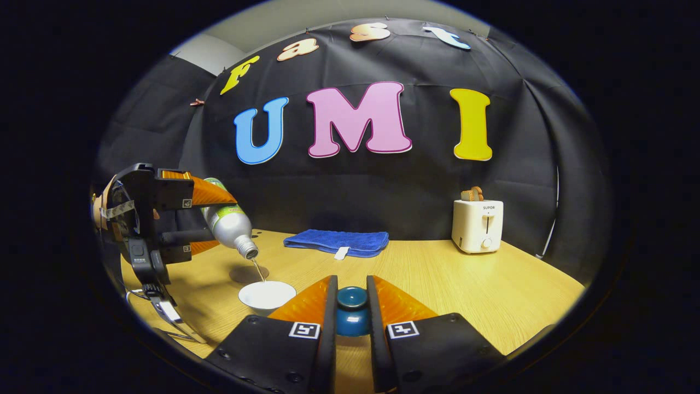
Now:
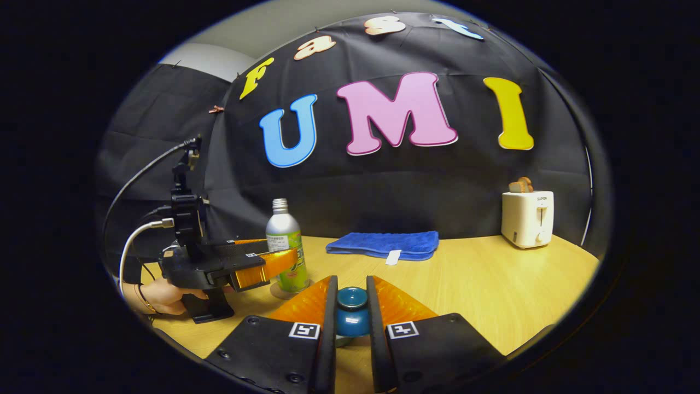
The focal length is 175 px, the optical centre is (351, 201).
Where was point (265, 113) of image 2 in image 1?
[240, 111]
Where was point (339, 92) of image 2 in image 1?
[308, 97]
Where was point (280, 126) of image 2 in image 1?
[252, 125]
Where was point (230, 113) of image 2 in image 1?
[209, 108]
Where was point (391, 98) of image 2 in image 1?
[355, 106]
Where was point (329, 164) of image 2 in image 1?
[291, 164]
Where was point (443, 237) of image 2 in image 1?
[392, 238]
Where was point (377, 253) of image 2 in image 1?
[328, 249]
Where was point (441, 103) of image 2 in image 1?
[401, 112]
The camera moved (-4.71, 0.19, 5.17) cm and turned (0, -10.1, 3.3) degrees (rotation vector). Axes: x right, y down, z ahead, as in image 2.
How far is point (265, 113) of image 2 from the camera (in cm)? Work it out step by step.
In image 1: (240, 111)
Lens distortion: too large to triangulate
Depth: about 72.5 cm
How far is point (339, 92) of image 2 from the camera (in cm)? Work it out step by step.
In image 1: (308, 97)
Lens distortion: too large to triangulate
Depth: about 55.4 cm
